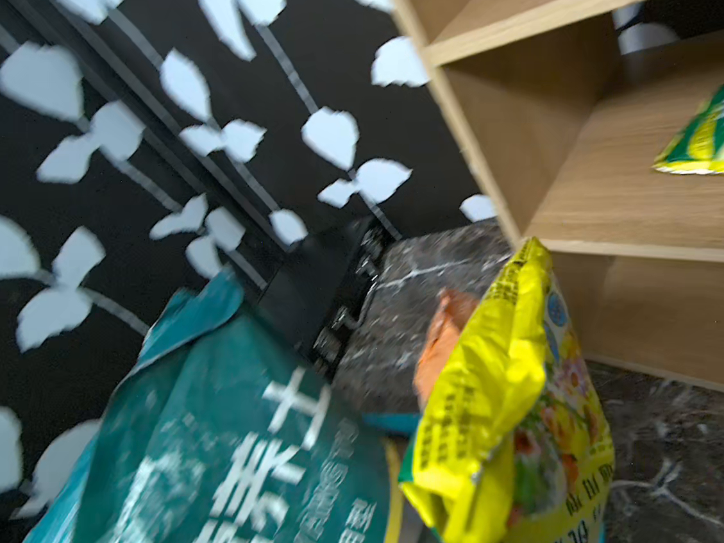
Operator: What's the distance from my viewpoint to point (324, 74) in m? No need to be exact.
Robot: 0.65
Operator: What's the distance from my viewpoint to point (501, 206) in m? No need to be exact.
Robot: 0.32
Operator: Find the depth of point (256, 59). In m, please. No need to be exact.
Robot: 0.69
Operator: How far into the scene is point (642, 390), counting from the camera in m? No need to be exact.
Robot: 0.35
